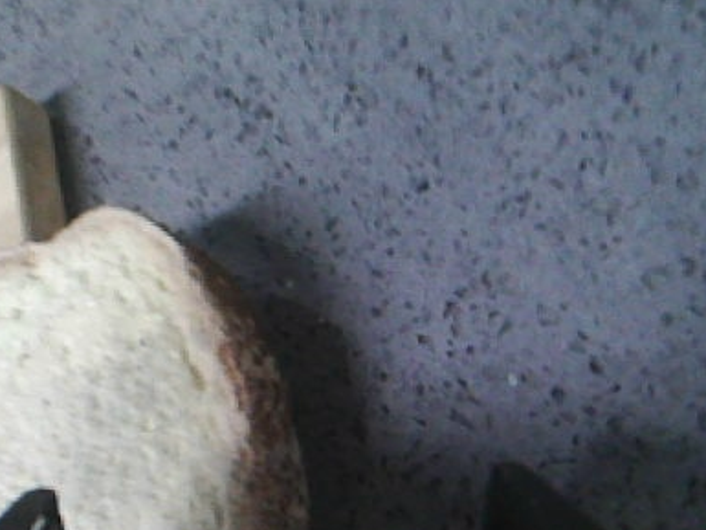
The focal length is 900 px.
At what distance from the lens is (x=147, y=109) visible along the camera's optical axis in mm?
226

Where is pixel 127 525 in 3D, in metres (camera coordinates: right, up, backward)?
(-0.037, -0.043, -0.146)

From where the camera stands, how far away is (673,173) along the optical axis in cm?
16.1

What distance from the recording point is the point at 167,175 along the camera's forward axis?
0.214m

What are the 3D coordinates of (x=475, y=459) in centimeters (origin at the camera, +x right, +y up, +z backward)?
(2.1, -3.4, -15.8)

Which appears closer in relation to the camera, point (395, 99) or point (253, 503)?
point (253, 503)

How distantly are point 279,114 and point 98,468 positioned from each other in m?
0.091

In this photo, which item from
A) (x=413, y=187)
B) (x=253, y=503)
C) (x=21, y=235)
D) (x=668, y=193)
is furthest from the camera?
(x=21, y=235)

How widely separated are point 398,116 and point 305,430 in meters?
0.067

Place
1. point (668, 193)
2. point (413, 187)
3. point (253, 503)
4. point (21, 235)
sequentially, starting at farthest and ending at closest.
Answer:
1. point (21, 235)
2. point (413, 187)
3. point (668, 193)
4. point (253, 503)

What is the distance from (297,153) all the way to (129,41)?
0.232 ft

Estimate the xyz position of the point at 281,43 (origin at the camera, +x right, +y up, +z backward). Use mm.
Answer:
(-17, 52, -213)

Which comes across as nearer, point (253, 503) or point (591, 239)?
point (253, 503)

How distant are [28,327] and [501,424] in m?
0.091

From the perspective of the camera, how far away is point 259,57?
0.704 ft

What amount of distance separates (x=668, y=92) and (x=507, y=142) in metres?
0.028

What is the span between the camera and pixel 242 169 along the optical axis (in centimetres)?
20.5

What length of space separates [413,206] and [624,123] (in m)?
0.041

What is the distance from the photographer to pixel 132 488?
0.485 feet

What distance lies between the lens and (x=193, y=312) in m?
0.154

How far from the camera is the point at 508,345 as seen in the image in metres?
0.162

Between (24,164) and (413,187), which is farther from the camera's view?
(24,164)

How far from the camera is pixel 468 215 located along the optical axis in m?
0.175
